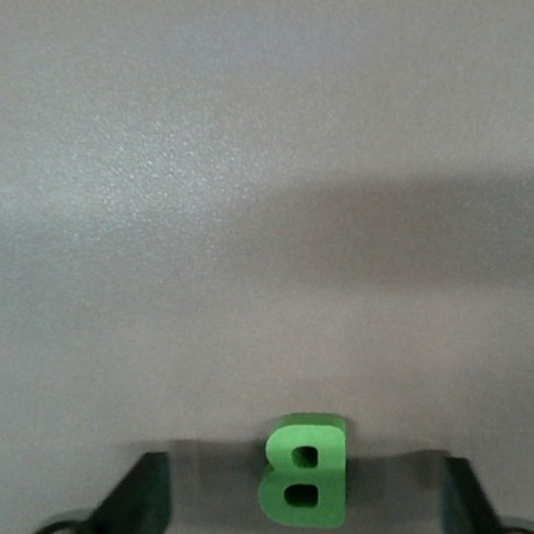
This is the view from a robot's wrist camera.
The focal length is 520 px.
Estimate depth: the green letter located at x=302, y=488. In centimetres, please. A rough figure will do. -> 15 centimetres.
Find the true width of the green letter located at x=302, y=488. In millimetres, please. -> 22 millimetres.
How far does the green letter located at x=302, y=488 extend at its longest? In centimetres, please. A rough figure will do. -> 3 centimetres.
